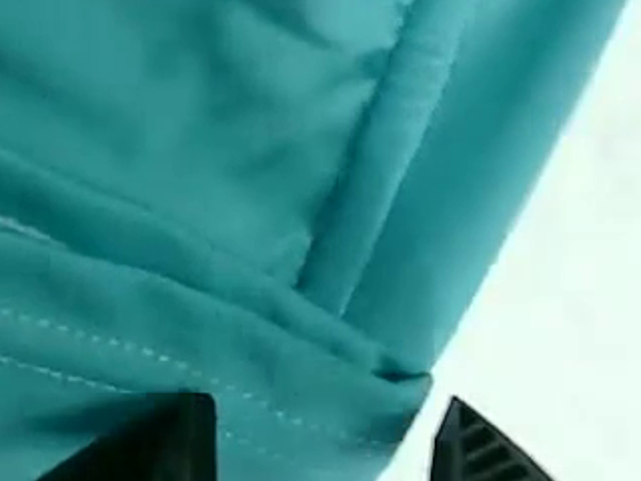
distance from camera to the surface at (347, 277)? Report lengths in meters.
The surface at (347, 277) is at a depth of 0.131 m.
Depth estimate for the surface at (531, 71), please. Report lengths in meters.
Measured from the camera, the surface at (531, 71) is 0.128 m away.
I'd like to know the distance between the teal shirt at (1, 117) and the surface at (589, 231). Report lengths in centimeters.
The Euclidean distance from the teal shirt at (1, 117) to the surface at (589, 231) measures 8.4 cm.
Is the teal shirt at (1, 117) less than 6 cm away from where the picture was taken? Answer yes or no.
No.
